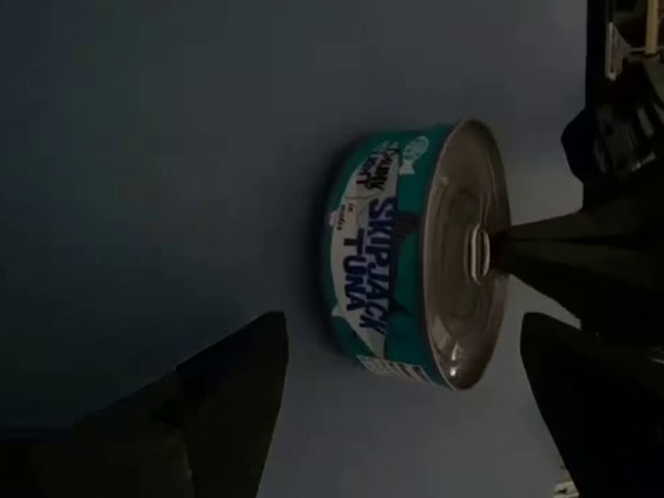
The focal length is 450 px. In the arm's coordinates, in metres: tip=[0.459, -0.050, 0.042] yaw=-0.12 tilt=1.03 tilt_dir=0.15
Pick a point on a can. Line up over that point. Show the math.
Can: at (418, 205)
Spot straight below the gripper: (283, 310)
Offset right in the image ≈ 0.022 m
Offset up in the image ≈ 0.030 m
Image right, in the arm's axes = (cos(yaw), sin(yaw)) = (cos(-0.12), sin(-0.12)) = (0.993, -0.120)
Image up, in the arm's axes = (-sin(yaw), cos(yaw)) = (0.120, 0.993)
Move = offset right × image right + offset up × image up = 0.022 × (0.993, -0.120) + 0.030 × (0.120, 0.993) = (0.025, 0.027) m
New position = tip + move = (0.459, -0.050) + (0.025, 0.027) = (0.484, -0.023) m
Length of the move = √(0.025² + 0.027²) = 0.037 m
Lined up already (within 0.02 m)? 0.037 ≥ 0.02, so no
